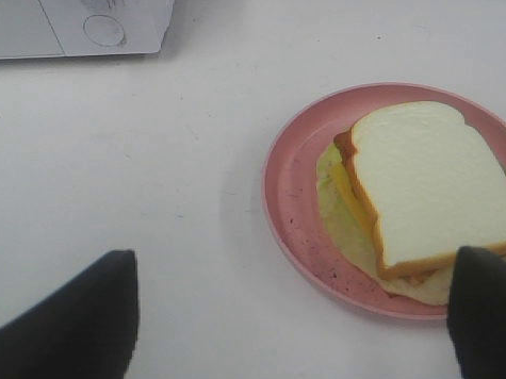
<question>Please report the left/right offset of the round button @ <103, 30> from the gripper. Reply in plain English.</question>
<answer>0.17 meters to the left to line up with the round button @ <103, 30>.</answer>
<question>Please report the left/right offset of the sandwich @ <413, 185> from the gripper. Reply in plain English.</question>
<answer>0.09 meters to the right to line up with the sandwich @ <413, 185>.</answer>
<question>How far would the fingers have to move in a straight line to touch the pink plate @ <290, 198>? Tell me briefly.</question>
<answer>Looks like 0.29 meters.</answer>
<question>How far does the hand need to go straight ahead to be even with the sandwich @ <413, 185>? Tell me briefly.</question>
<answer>Approx. 0.23 meters.</answer>
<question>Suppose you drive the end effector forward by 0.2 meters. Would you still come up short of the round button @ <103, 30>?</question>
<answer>Yep</answer>
